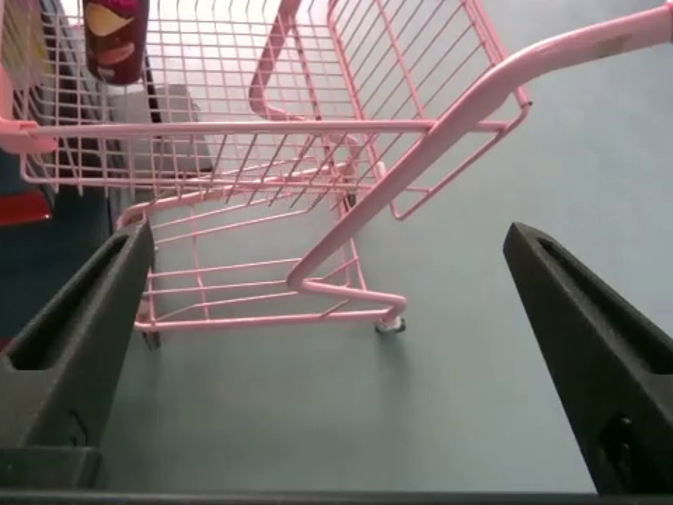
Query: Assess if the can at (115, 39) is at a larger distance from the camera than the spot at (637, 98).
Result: nope
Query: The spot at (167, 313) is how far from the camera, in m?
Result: 1.008 meters
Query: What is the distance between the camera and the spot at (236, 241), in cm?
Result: 114.8 centimeters
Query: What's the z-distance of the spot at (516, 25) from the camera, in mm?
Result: 1713 millimeters
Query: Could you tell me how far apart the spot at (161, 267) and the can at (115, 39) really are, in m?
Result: 0.678 meters
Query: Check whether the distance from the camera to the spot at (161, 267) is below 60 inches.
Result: yep
